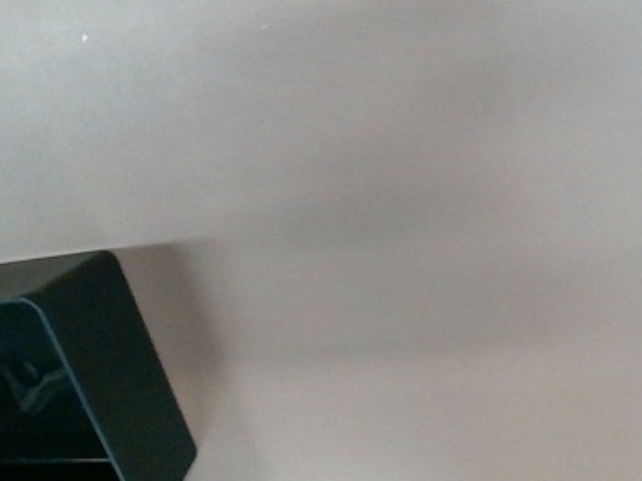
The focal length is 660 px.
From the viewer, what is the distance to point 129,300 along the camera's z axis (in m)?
0.58

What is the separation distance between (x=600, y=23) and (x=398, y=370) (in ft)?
0.98

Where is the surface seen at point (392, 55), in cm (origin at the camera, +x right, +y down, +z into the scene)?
(4.8, -12.1, 43.9)

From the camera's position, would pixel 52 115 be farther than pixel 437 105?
Yes

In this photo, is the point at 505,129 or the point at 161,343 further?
the point at 161,343

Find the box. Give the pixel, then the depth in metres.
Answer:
(4,389), 0.638 metres

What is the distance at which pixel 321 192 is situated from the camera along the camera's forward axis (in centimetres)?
49.6

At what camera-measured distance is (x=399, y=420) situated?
555 millimetres

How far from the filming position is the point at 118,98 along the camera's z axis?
521 mm

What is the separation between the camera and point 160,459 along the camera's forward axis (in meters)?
0.58

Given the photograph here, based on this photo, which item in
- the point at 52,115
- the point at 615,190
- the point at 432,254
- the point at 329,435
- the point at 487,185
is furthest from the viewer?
the point at 329,435

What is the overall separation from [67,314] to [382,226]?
23.6cm

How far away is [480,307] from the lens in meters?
0.49

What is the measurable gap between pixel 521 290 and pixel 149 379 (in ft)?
1.06

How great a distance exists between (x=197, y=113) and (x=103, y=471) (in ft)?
1.13

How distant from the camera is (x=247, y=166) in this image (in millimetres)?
507

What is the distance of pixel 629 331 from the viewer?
0.46 m

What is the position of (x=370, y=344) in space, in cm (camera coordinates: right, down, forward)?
(4.1, 8.5, 53.5)
